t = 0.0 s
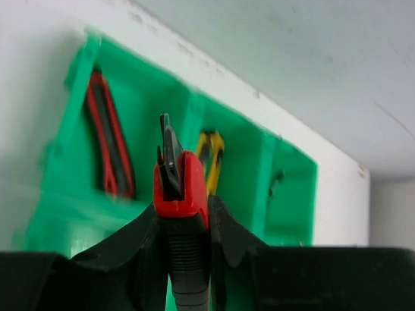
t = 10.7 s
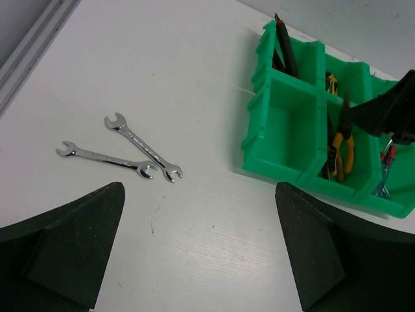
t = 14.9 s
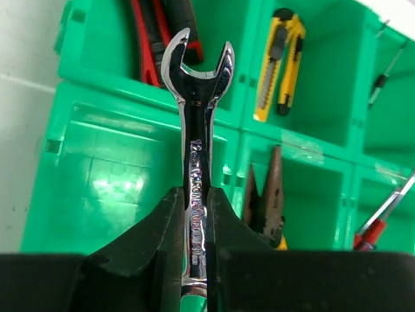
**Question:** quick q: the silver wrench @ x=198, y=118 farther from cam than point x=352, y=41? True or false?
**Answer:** false

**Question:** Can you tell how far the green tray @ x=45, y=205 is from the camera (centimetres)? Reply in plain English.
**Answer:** The image puts the green tray @ x=45, y=205 at a depth of 17.6 centimeters.

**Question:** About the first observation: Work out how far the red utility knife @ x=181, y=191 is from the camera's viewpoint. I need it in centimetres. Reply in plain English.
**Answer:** The z-distance from the camera to the red utility knife @ x=181, y=191 is 9.7 centimeters.

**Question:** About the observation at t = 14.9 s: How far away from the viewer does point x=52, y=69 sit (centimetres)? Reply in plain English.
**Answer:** From where the picture was taken, point x=52, y=69 is about 24.7 centimeters away.

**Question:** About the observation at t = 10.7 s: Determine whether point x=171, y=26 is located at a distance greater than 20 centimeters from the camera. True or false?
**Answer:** true

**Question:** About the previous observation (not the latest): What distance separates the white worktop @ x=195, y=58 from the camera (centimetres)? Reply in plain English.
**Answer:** The camera sees the white worktop @ x=195, y=58 at a depth of 51.4 centimeters.

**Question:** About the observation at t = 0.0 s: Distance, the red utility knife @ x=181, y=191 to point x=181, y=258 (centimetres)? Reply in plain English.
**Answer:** Measured in 3D, the distance from the red utility knife @ x=181, y=191 to point x=181, y=258 is 2.9 centimeters.

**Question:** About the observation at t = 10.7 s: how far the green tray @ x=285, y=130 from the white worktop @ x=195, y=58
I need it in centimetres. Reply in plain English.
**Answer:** A string stretched from the green tray @ x=285, y=130 to the white worktop @ x=195, y=58 would measure 23.6 centimeters.

